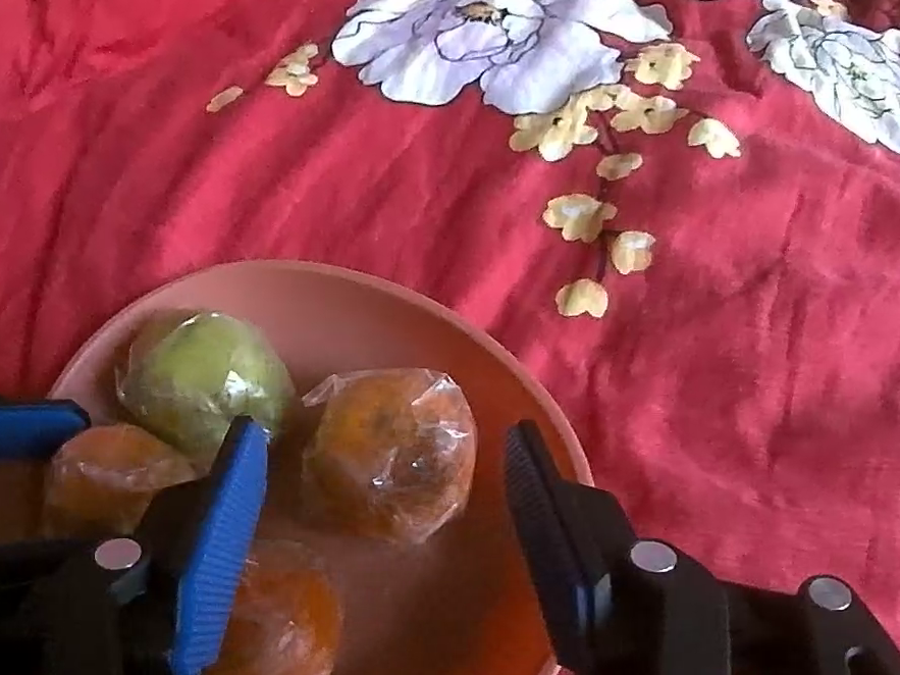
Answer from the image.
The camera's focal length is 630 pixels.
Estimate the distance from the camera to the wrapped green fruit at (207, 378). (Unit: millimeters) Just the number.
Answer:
151
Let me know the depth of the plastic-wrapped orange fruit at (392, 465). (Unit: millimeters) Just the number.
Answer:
132
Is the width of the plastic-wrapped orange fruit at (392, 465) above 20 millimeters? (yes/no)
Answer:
Yes.
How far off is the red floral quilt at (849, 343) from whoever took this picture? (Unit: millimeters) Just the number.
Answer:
148
